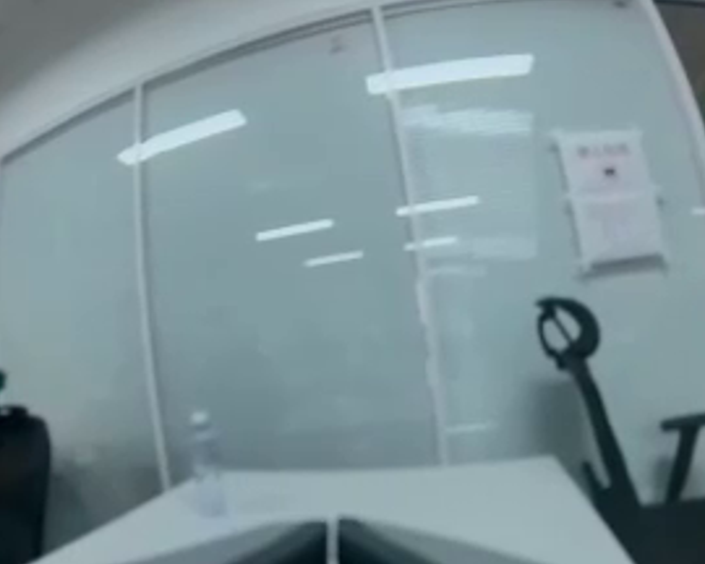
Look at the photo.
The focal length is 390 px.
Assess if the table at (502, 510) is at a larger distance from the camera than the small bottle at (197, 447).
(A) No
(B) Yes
A
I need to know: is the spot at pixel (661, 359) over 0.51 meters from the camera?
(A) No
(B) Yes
B
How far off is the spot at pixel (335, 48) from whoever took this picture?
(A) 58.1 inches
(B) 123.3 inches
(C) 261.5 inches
A
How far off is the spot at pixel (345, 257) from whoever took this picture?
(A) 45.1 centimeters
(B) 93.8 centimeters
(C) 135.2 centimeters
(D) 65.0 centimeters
C
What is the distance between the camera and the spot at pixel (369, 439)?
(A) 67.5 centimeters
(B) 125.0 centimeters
B
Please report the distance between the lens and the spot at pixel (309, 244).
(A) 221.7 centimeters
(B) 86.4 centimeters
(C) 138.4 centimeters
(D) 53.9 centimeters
C
